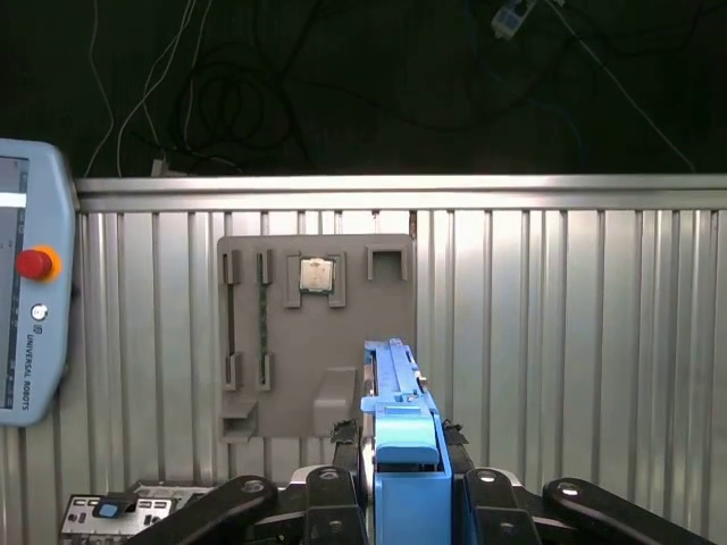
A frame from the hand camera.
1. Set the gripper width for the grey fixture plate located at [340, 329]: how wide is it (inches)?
8.1in
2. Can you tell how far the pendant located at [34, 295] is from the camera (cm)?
45.4cm
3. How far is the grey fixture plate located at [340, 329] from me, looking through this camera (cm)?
47.5cm
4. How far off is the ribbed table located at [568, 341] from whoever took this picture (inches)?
18.8in
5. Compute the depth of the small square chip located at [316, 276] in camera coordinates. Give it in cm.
46.2cm
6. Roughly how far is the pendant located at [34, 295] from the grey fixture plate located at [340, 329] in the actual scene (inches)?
12.4in
